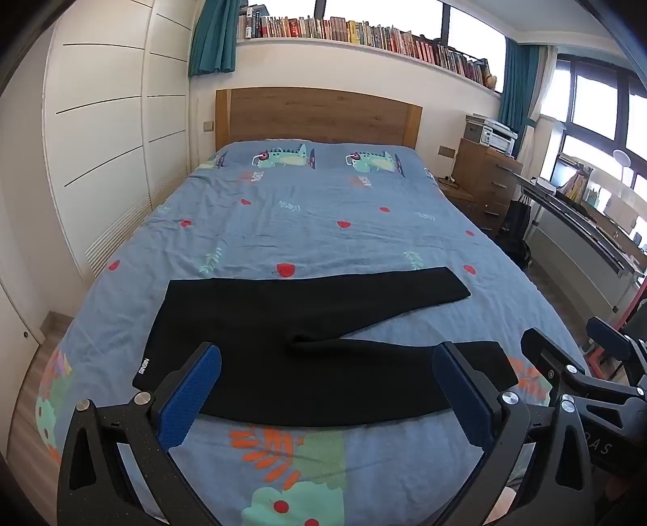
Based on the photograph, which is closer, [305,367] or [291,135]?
[305,367]

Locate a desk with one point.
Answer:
(584, 222)

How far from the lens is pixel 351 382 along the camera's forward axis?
36.1 cm

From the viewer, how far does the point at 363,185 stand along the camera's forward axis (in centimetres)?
114.4

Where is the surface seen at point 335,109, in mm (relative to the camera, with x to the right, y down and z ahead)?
(90, -1182, 1521)

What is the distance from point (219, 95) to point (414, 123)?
1504 mm

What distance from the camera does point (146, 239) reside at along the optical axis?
2.051ft

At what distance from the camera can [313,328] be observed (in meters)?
0.439

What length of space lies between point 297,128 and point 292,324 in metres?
1.622

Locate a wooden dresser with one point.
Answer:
(485,178)

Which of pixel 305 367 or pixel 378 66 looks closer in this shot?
pixel 305 367

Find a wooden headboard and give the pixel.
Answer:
(320, 115)

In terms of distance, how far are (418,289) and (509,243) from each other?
1.428m

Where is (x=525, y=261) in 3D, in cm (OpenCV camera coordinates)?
(139.8, -7.1, 127.6)

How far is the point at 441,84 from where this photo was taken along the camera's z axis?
139.0 centimetres

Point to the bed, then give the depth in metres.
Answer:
[307,218], 0.778 metres

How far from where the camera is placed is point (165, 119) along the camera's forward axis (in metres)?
1.147

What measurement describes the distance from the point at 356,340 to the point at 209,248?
0.439m

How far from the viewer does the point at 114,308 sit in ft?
1.324

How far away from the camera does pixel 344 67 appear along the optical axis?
1346 millimetres

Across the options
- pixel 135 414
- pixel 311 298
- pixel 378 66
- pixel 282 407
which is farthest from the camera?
pixel 378 66
